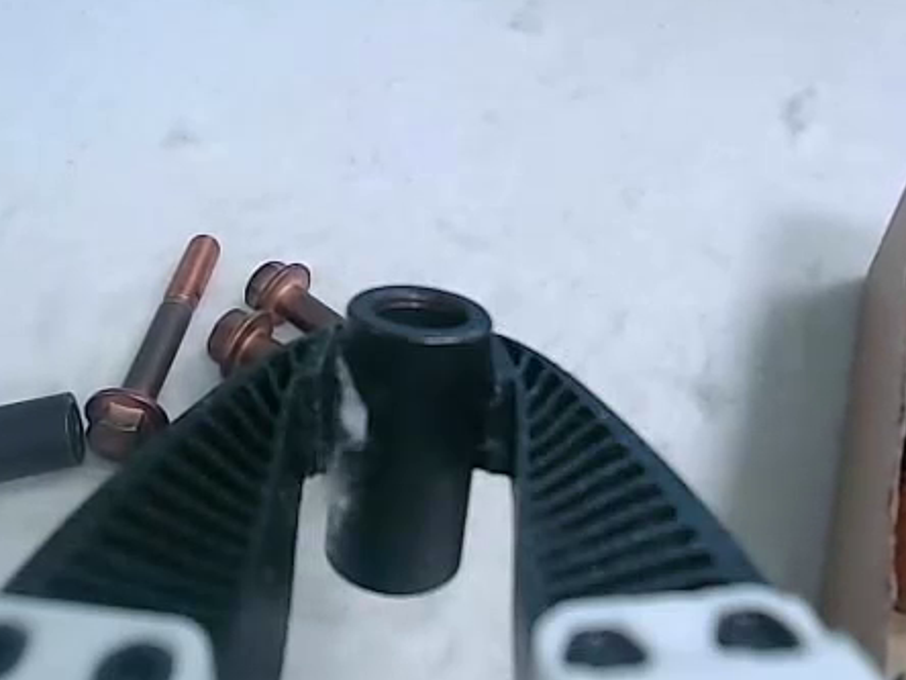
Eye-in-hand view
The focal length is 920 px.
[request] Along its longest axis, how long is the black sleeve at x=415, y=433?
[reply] 4.4 cm
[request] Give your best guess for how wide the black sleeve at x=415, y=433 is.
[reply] 2.0 cm
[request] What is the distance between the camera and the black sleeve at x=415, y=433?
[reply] 12.5 cm
